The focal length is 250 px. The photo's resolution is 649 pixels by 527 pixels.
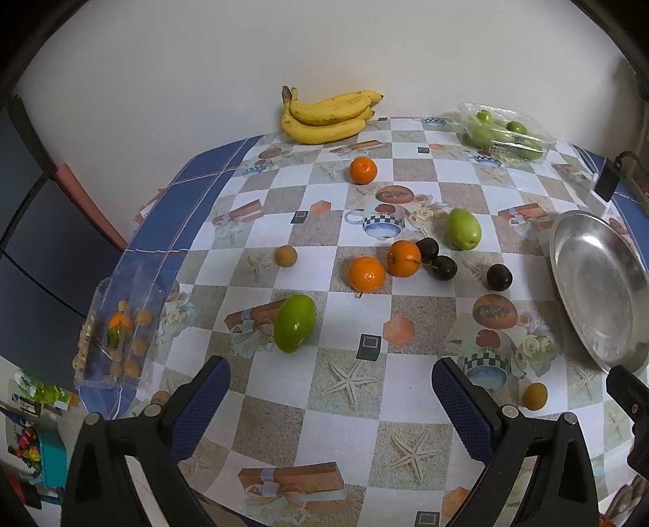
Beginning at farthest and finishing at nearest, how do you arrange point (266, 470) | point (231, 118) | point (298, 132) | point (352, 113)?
point (231, 118) > point (298, 132) > point (352, 113) > point (266, 470)

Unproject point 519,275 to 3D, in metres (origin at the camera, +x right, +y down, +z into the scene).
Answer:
(0.216, -0.012, 0.222)

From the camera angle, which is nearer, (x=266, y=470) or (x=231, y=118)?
(x=266, y=470)

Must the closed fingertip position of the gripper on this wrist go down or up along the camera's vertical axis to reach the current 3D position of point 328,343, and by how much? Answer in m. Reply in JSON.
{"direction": "down", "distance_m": 0.021}

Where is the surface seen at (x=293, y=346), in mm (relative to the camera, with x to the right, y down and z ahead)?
(-33, 56, 223)

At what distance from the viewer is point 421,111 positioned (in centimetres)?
42.6

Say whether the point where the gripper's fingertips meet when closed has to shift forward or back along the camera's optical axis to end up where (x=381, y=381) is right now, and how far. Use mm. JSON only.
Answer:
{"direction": "forward", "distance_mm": 76}

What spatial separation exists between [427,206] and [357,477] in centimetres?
31.5

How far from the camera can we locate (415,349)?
0.21 meters

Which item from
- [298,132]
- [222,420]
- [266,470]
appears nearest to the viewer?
[266,470]

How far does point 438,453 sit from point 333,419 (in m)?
0.10

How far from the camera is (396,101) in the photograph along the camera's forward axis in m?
0.42

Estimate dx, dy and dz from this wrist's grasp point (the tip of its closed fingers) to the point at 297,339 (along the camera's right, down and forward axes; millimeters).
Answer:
(-29, 14, 92)

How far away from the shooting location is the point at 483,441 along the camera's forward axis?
0.06 metres

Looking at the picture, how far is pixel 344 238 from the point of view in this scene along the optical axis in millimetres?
299

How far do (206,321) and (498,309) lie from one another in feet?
1.09

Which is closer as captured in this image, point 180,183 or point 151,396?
point 151,396

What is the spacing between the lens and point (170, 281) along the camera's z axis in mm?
336

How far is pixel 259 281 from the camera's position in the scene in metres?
0.29

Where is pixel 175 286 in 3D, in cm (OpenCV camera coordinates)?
(-23.3, 0.2, 32.8)

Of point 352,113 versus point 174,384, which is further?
point 352,113

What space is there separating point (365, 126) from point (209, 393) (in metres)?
0.54

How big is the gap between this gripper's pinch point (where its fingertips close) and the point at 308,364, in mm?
109

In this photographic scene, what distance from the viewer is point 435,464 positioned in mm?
156

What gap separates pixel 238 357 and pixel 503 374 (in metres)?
0.27

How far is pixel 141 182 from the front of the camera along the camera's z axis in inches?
27.56

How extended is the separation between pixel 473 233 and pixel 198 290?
34.8cm
